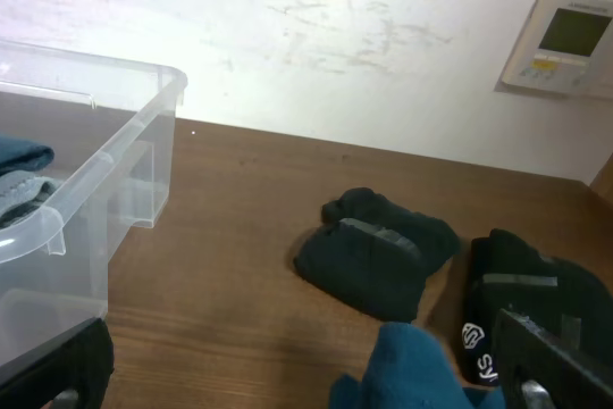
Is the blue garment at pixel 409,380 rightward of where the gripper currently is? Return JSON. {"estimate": true}
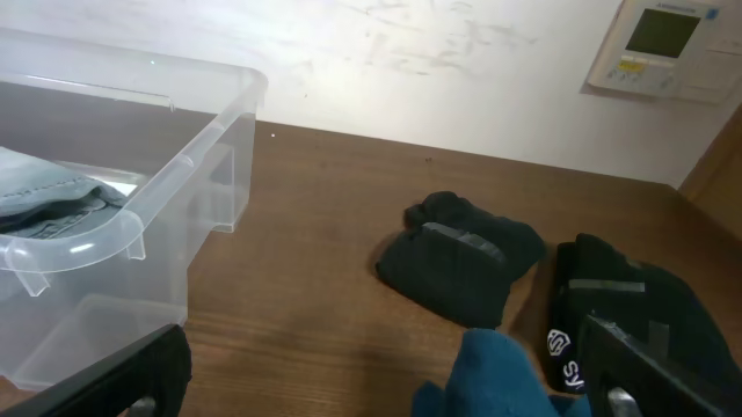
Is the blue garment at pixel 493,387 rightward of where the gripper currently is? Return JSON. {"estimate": true}
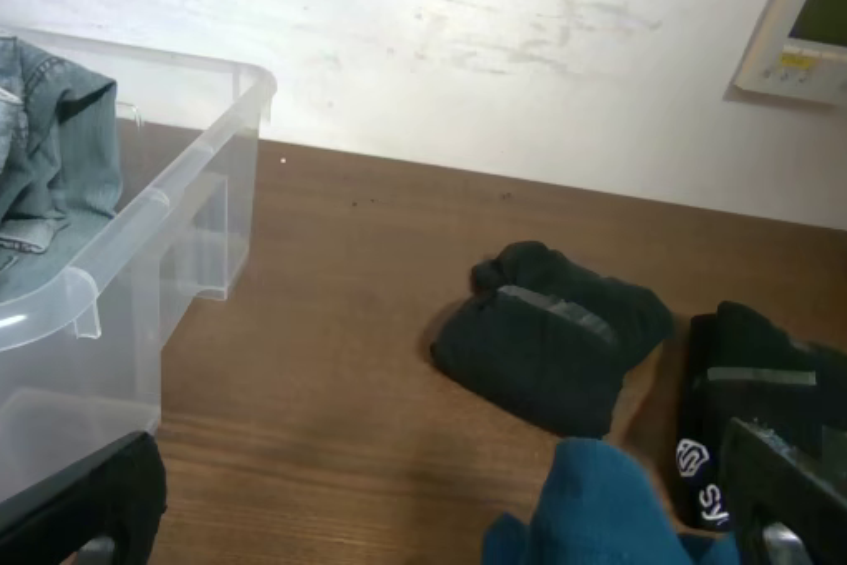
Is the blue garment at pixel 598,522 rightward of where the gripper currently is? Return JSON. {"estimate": true}
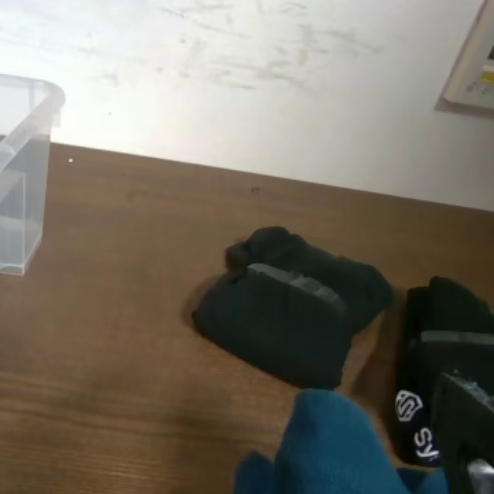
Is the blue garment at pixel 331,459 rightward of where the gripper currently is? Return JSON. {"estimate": true}
